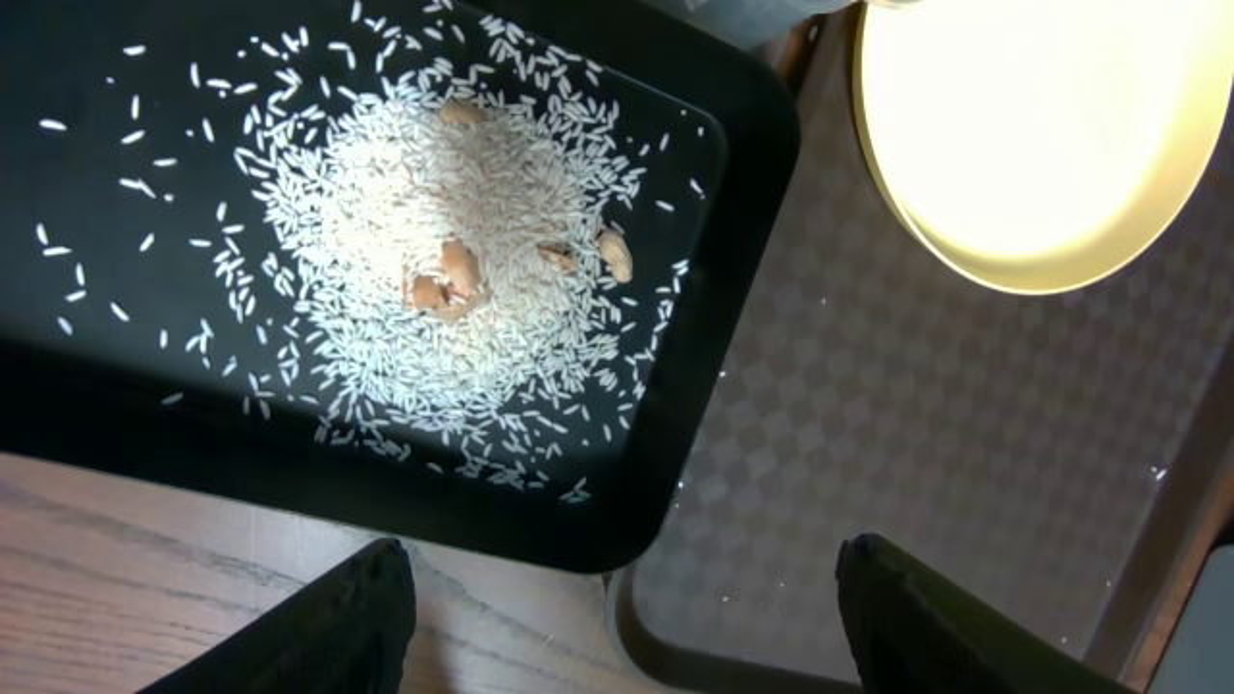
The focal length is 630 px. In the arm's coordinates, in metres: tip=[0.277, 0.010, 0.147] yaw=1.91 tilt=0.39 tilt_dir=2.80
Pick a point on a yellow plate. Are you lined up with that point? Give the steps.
Yellow plate: at (1038, 103)
Going straight down, the gripper lands at: (519, 374)
Offset right in the image ≈ 0.228 m
Offset up in the image ≈ 0.116 m
Image right, in the arm's axes = (cos(yaw), sin(yaw)) = (cos(1.91), sin(1.91)) = (-0.333, 0.943)
Image up, in the arm's axes = (-sin(yaw), cos(yaw)) = (-0.943, -0.333)
Move = offset right × image right + offset up × image up = 0.228 × (-0.333, 0.943) + 0.116 × (-0.943, -0.333) = (-0.185, 0.176) m
Target = tip + move = (0.277, 0.010) + (-0.185, 0.176) = (0.092, 0.186) m
Distance to move = √((-0.185)² + 0.176²) = 0.255 m
Lined up (within 0.02 m)? 0.255 ≥ 0.02, so no
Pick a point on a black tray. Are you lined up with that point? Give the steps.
Black tray: at (91, 378)
Going straight down, the gripper lands at: (519, 374)
Offset right in the image ≈ -0.145 m
Offset up in the image ≈ 0.003 m
Image right, in the arm's axes = (cos(yaw), sin(yaw)) = (cos(1.91), sin(1.91)) = (-0.333, 0.943)
Image up, in the arm's axes = (-sin(yaw), cos(yaw)) = (-0.943, -0.333)
Move = offset right × image right + offset up × image up = -0.145 × (-0.333, 0.943) + 0.003 × (-0.943, -0.333) = (0.045, -0.138) m
Target = tip + move = (0.277, 0.010) + (0.045, -0.138) = (0.322, -0.128) m
Distance to move = √(0.045² + (-0.138)²) = 0.145 m
Lined up (within 0.02 m)? 0.145 ≥ 0.02, so no
